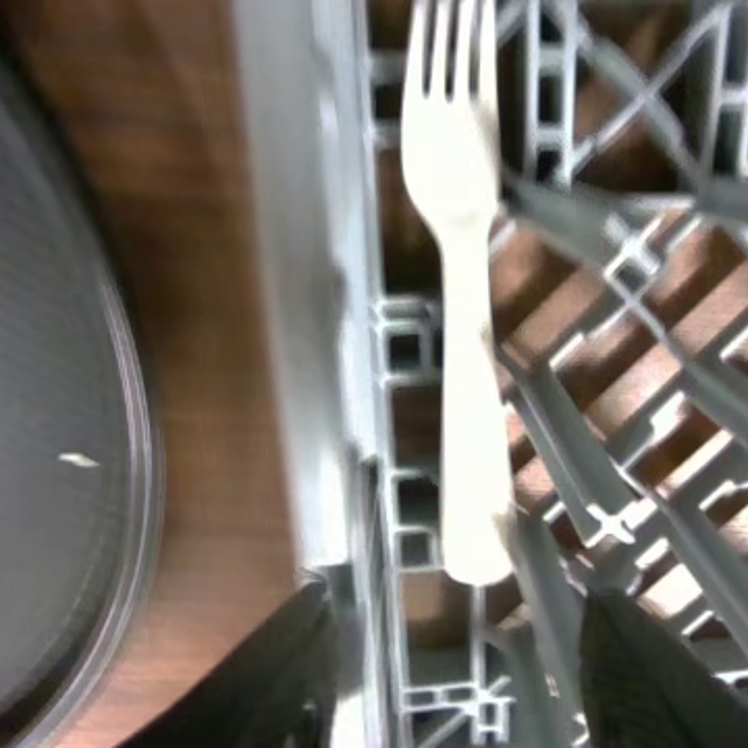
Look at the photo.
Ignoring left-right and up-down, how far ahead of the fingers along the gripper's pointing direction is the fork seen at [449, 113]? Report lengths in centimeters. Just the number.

10.2

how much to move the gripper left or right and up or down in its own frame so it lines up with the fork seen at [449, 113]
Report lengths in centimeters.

left 0.3, then up 6.1

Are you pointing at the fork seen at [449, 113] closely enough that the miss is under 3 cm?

no

